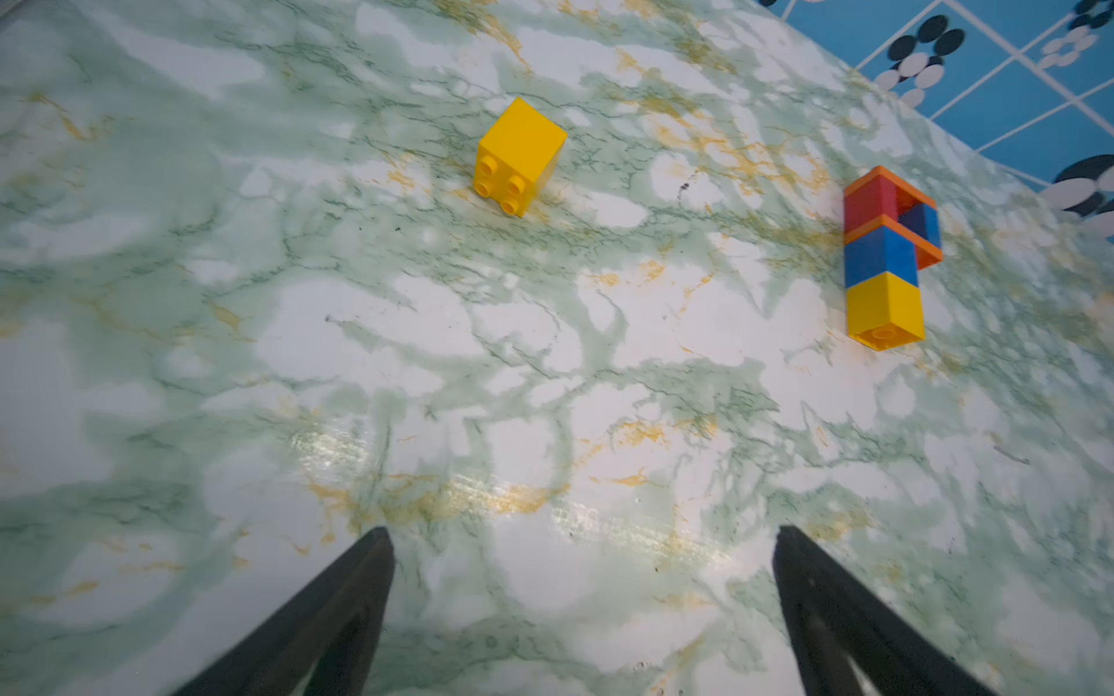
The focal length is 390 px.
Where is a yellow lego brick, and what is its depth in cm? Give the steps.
Pixel: (520, 146)
Edges: (488, 196), (544, 117)
Span in the image = √((544 - 488)² + (196 - 117)²) = 97 px
True span ≈ 5.0 cm
Distance from the camera = focal length × true span / span in the image = 390 × 5.0 / 97 = 20.1 cm
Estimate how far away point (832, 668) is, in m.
0.079
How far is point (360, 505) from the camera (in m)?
0.157
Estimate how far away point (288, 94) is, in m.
0.197
